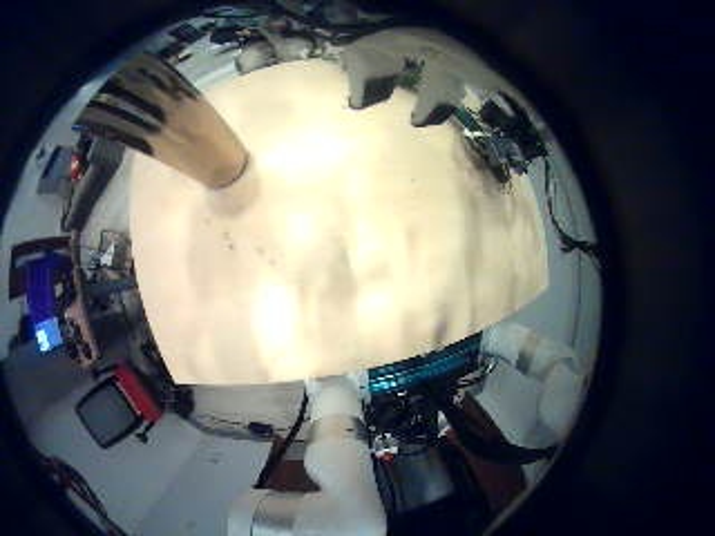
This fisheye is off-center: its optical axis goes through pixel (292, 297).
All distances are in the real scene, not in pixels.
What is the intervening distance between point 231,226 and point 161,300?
0.241 meters

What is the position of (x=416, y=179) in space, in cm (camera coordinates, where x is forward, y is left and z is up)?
(20.4, -20.7, 20.1)

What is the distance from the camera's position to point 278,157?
0.231m

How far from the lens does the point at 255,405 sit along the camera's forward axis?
1.255 metres

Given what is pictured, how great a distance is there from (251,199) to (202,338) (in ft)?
0.953

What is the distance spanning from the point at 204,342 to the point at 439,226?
1.652ft

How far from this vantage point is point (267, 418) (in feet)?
4.175

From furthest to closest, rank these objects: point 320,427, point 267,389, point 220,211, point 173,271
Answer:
1. point 267,389
2. point 173,271
3. point 220,211
4. point 320,427

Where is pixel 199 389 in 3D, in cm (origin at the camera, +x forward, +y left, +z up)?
(133.3, 90.6, -88.4)

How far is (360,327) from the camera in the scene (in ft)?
0.884

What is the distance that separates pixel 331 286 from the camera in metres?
0.264

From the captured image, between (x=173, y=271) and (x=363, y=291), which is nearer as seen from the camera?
(x=363, y=291)

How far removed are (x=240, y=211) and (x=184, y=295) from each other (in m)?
0.205

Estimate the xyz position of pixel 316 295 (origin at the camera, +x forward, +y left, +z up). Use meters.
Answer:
(0.270, -0.035, 0.002)

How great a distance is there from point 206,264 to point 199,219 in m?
0.088

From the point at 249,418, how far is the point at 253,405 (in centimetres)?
22.1

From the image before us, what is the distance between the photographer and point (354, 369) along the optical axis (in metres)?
0.288

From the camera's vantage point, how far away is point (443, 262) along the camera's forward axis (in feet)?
0.736

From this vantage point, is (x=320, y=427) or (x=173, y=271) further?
(x=173, y=271)

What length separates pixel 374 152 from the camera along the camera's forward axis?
207 mm

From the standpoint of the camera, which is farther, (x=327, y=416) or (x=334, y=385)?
(x=334, y=385)

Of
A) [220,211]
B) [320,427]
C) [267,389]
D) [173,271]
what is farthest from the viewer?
[267,389]

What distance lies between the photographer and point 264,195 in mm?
249
